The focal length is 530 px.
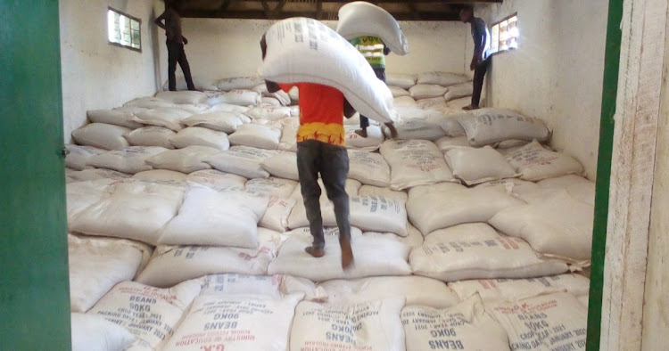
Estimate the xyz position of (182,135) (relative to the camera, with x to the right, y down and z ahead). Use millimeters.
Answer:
(-1122, -293, 3883)

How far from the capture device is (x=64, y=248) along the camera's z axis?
1.08m

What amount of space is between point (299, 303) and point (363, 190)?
1.39 metres

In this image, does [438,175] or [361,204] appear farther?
[438,175]

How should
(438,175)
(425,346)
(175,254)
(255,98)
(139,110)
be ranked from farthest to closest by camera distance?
(255,98), (139,110), (438,175), (175,254), (425,346)

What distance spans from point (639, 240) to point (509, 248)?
55.5 inches

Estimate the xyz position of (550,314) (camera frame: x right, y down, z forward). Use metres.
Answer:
(0.72, 0.46, 1.74)

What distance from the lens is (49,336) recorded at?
1030 millimetres

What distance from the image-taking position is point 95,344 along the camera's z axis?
4.45ft

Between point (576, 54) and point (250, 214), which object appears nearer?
point (250, 214)

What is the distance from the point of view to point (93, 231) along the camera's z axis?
2.30 m

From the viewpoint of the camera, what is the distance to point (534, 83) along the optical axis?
4.30 m

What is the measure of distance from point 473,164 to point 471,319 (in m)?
1.62

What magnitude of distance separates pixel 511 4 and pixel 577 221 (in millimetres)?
3517

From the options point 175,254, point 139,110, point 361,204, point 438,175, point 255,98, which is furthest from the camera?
point 255,98

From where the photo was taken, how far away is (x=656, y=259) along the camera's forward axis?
836 mm

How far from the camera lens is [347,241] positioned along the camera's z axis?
2.16 m

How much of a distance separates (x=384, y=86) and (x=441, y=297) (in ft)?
3.40

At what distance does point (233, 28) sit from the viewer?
7340mm

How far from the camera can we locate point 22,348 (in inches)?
36.3

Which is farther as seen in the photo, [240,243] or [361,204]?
[361,204]

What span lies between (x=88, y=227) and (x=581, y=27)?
10.4 ft

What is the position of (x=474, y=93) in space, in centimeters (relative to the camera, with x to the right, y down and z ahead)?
(148, -88, 559)
